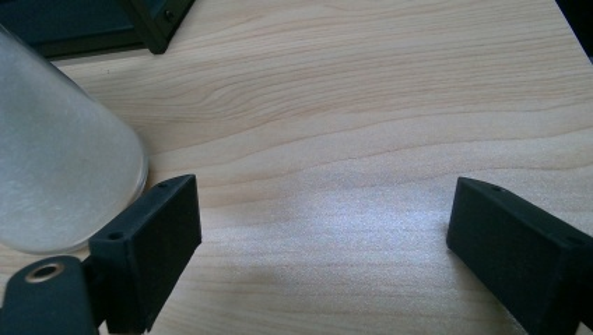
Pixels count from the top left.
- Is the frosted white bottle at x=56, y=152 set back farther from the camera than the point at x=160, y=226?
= Yes.
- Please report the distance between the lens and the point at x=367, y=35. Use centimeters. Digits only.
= 22.7
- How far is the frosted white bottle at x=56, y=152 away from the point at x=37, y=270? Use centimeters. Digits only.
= 10.5
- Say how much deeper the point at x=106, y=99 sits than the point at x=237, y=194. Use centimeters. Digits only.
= 8.1
